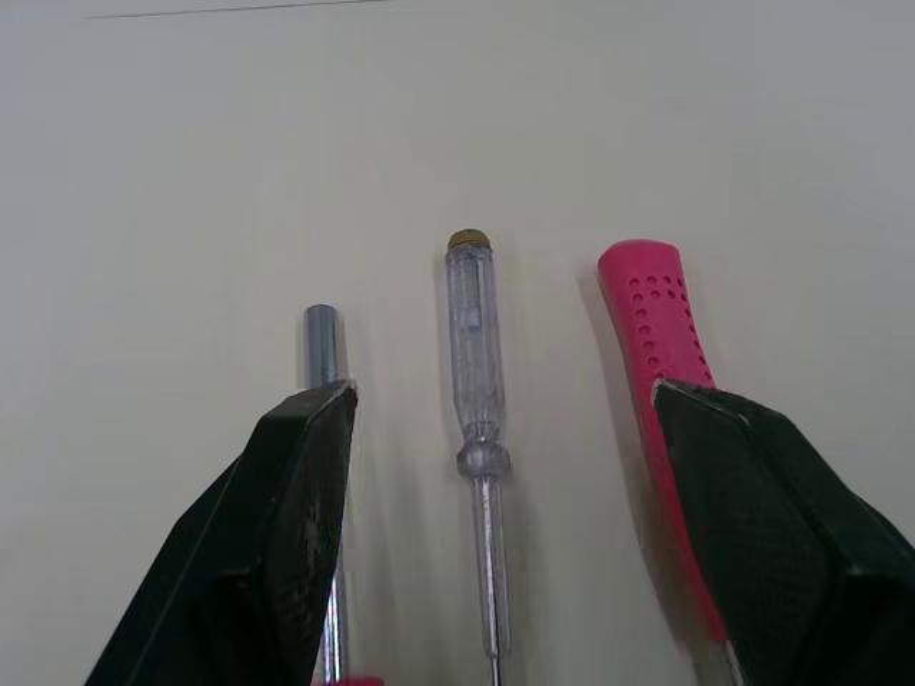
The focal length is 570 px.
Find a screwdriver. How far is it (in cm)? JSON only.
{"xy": [483, 463], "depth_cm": 13.4}
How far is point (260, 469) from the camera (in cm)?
6.9
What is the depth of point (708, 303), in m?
0.165
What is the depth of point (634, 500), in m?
0.137
